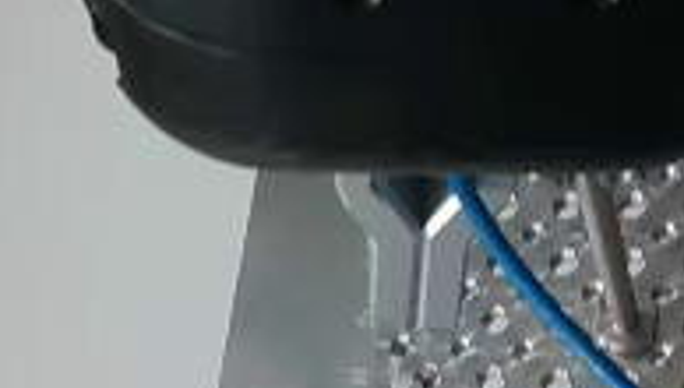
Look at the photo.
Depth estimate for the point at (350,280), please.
0.358 metres
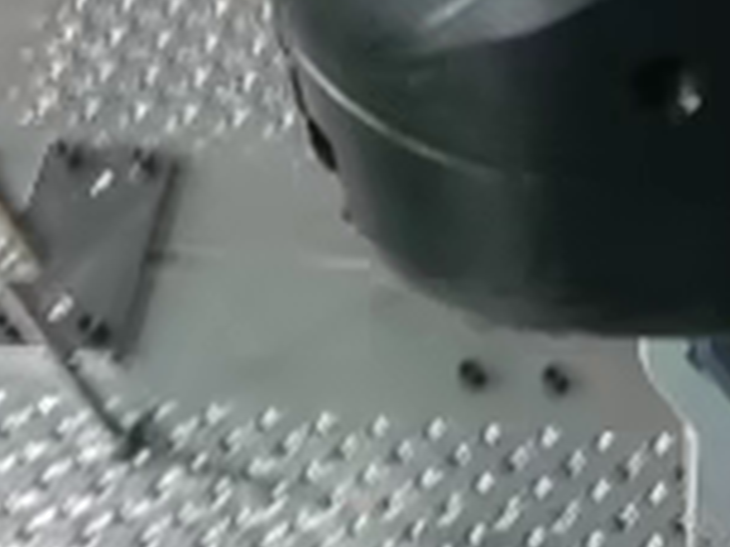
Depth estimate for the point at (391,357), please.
0.538 metres
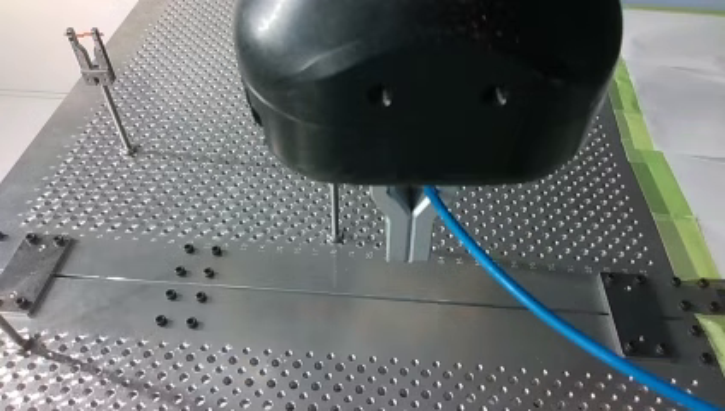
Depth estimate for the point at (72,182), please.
0.637 metres
